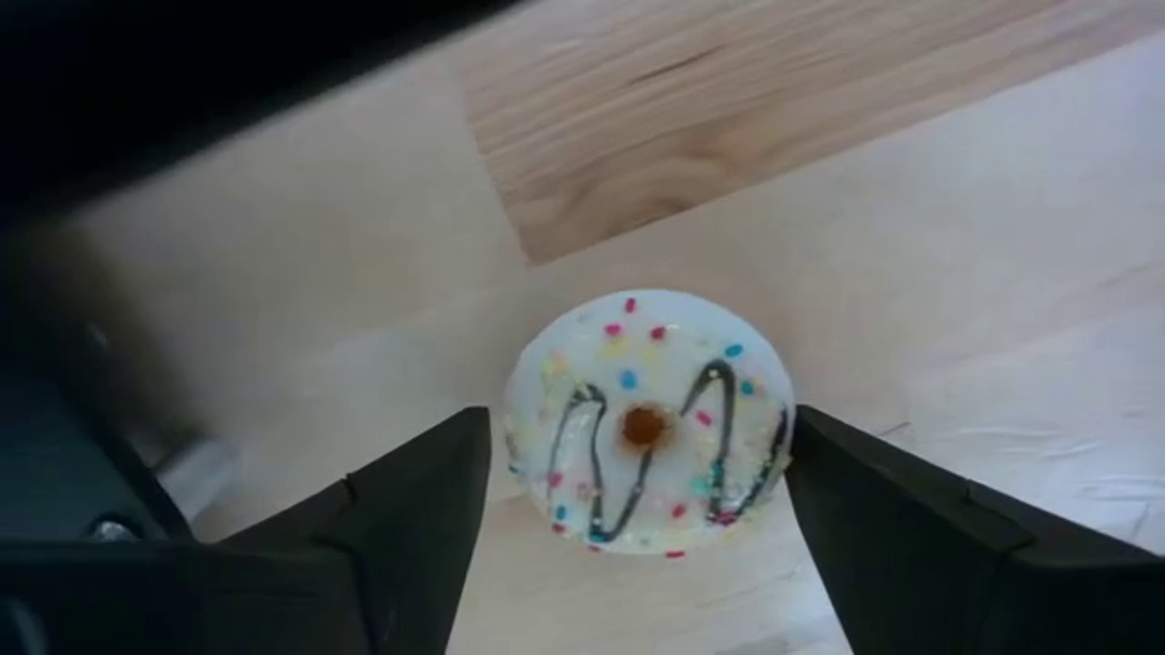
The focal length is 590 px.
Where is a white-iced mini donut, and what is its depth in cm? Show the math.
Location: (648, 390)
Edges: (507, 411), (790, 432)
Size in the image = sqrt((790 - 507)**2 + (432 - 411)**2) = 284 px
Actual size ~ 4.8 cm
Distance = focal length * actual size / size in the image = 590 * 4.8 / 284 = 10.0 cm
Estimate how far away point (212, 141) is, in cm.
10.5
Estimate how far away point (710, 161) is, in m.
0.102
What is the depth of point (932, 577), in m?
0.065
